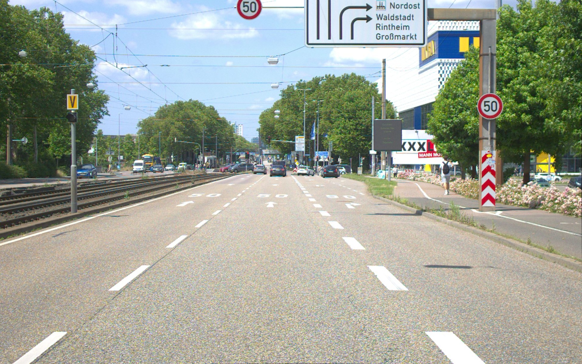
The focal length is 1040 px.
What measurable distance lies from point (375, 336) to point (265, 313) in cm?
159

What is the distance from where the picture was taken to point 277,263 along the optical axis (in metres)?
16.1

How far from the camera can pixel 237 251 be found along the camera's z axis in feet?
59.2

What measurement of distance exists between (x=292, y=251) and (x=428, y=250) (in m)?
2.45

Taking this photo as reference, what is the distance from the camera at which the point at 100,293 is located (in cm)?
1216

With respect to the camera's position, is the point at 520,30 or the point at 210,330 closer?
the point at 210,330

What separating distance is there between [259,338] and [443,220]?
20481 millimetres

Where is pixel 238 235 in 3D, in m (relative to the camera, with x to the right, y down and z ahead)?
(-1.08, 1.20, 22.09)

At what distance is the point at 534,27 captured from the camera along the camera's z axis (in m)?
38.4

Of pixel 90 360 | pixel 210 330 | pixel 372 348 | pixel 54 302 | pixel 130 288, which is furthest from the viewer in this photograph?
pixel 130 288

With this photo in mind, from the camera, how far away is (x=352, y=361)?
26.9 feet

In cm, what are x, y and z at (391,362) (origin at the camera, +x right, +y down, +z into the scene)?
(81, 144, 818)

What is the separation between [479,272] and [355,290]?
3.08 m

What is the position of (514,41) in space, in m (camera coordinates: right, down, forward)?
(8.41, -5.05, 38.67)

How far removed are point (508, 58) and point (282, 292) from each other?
90.6 feet

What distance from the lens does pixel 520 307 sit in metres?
11.5

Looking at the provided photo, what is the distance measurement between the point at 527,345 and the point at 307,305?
294 cm

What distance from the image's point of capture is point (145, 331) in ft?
31.5

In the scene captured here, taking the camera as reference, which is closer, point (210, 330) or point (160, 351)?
point (160, 351)

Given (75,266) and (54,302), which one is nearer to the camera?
(54,302)

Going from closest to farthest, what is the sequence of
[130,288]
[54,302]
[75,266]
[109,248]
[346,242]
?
[54,302], [130,288], [75,266], [109,248], [346,242]

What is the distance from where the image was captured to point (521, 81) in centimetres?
3733

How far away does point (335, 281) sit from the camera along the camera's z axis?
13.7 metres
